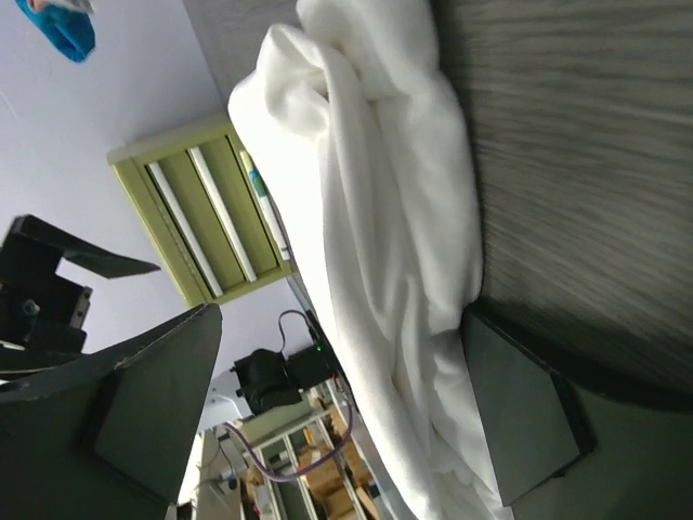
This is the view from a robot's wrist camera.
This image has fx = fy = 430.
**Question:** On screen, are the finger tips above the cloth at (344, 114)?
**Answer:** no

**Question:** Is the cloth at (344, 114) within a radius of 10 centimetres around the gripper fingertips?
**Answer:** yes

